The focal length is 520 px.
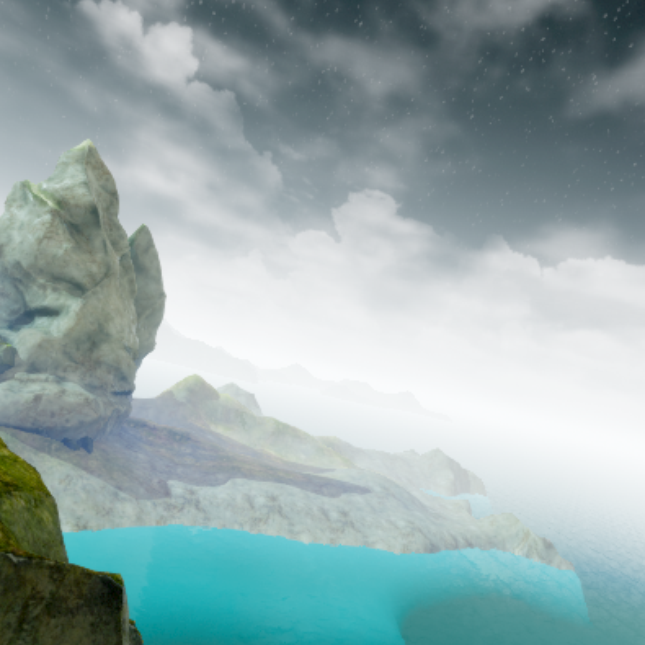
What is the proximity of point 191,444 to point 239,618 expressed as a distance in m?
27.8

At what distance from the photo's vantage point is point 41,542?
30.6 ft

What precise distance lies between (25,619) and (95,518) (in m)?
36.1

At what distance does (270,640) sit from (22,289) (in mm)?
39868

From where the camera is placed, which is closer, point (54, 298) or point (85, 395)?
point (85, 395)

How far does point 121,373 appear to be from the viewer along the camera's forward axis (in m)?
53.3

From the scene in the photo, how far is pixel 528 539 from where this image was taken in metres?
56.8

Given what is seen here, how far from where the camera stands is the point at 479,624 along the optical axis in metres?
50.4

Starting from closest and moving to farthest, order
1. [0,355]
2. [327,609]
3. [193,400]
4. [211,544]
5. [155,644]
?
[155,644] → [327,609] → [211,544] → [0,355] → [193,400]

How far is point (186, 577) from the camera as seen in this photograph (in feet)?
119

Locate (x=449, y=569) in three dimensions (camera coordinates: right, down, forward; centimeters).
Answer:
(1334, 2579, 5092)

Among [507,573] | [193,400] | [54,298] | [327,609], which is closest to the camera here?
[327,609]

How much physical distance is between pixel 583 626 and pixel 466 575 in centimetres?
1307

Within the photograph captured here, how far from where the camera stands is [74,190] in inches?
2206

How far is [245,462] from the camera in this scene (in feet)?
187

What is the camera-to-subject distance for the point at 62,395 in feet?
146

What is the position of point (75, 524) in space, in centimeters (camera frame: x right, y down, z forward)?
(-1810, 1509, 3788)

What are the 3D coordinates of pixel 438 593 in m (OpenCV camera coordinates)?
(11.65, 27.19, 48.61)

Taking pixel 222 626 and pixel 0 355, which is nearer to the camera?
pixel 222 626

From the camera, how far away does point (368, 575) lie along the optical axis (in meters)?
43.3

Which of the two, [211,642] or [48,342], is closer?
[211,642]

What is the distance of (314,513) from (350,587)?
1007 cm

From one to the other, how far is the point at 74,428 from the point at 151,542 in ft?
39.3
